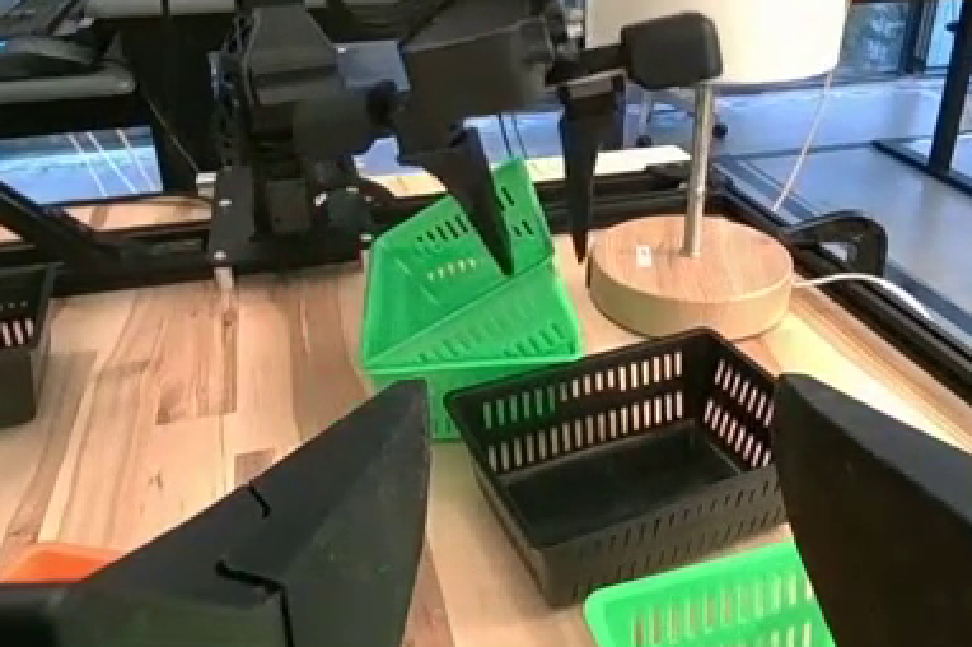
TCP lateral offset to the green basket at <711, 635> ... right: 54 mm
the green basket at <711, 635> forward separation from fingertips along the gripper's axis ... 140 mm
required vertical fingertip shift to the green basket at <711, 635>, wrist frame ... down: 176 mm
